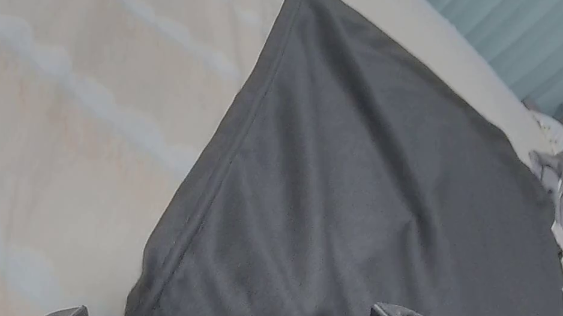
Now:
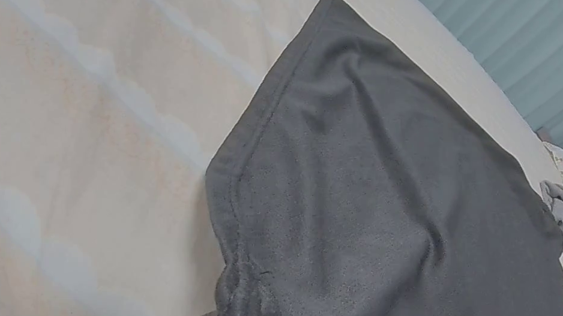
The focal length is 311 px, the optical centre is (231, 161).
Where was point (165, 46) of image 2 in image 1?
[125, 37]
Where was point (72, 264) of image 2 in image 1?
[36, 271]
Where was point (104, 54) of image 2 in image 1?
[61, 52]
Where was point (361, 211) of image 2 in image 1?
[339, 195]
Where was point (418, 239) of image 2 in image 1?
[403, 217]
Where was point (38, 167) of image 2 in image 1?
out of view
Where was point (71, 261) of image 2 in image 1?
[35, 268]
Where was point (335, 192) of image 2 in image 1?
[311, 177]
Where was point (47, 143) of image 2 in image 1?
[4, 148]
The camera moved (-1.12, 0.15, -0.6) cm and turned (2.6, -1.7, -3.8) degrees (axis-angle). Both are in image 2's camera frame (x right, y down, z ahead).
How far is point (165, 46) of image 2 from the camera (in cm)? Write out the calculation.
In image 1: (125, 37)
Lens distortion: too large to triangulate
Depth: about 17.5 cm
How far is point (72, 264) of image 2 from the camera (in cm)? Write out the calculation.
In image 1: (36, 271)
Lens distortion: too large to triangulate
Depth: about 10.2 cm
